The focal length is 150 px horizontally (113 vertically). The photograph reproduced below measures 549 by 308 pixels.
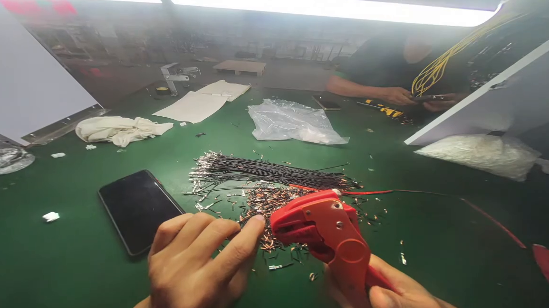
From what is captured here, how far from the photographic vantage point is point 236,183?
301 mm

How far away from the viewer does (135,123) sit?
347mm

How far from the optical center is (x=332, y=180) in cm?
32.7

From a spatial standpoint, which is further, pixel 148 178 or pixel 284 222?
pixel 148 178

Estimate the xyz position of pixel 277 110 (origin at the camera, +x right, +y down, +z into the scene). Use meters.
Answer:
(0.009, -0.167, 0.419)

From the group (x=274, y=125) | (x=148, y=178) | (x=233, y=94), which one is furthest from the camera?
(x=233, y=94)

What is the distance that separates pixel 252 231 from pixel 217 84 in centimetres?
78.6

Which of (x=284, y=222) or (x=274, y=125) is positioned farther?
(x=274, y=125)

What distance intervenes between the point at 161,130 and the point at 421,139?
72.5cm

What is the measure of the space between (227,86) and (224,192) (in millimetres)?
665

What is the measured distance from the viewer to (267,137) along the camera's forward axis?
40.1 cm

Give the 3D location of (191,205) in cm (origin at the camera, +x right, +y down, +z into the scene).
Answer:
(-14.4, 11.8, 25.9)

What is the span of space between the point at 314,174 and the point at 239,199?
16.8cm

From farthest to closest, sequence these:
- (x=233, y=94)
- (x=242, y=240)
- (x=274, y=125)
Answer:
(x=233, y=94) > (x=274, y=125) > (x=242, y=240)

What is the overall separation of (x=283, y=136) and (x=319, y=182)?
18.2 centimetres

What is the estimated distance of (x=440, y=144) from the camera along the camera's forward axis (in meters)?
0.433

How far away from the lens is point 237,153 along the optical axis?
36.3 centimetres

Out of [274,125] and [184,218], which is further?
[274,125]

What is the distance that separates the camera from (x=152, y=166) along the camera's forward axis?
0.299m

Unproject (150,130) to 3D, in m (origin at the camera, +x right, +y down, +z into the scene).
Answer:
(-0.319, -0.081, 0.353)

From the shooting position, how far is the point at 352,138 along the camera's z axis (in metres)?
0.473

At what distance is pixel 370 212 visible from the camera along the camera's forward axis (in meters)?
0.293

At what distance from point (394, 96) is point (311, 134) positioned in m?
0.467
